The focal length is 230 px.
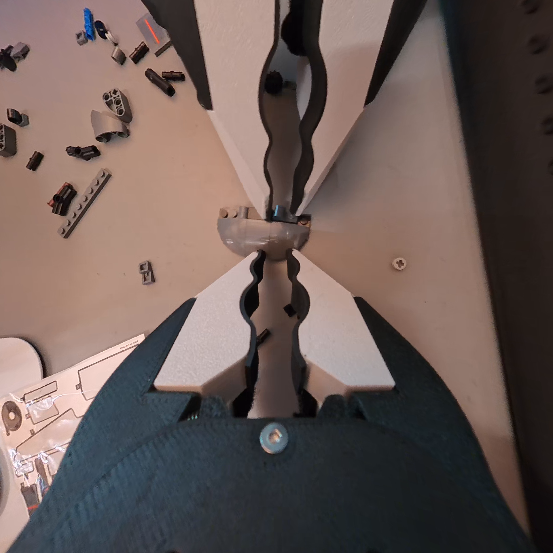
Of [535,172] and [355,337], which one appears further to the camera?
[535,172]

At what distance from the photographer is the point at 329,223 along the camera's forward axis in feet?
0.51

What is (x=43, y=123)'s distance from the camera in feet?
0.64

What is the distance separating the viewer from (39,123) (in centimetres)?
19.7

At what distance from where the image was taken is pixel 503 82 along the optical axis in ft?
0.41

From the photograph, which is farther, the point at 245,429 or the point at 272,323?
the point at 272,323

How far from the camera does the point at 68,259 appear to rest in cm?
18.8

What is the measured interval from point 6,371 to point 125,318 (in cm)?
11.6

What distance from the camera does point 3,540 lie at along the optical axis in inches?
7.26

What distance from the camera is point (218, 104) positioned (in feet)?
0.29

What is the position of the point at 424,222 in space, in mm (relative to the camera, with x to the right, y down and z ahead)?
(93, -34, 146)

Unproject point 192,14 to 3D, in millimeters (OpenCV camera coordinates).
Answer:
(-26, -81, 72)

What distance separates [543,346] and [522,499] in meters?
0.09

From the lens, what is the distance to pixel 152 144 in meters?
0.18

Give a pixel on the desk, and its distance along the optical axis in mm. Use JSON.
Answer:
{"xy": [179, 239], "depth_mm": 173}

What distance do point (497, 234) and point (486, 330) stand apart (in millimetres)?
56

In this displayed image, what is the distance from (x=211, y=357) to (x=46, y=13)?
0.33 metres

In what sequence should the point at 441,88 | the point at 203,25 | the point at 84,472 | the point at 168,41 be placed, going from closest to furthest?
1. the point at 84,472
2. the point at 203,25
3. the point at 441,88
4. the point at 168,41

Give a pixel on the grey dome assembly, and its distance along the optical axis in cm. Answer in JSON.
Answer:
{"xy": [263, 235], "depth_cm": 15.2}
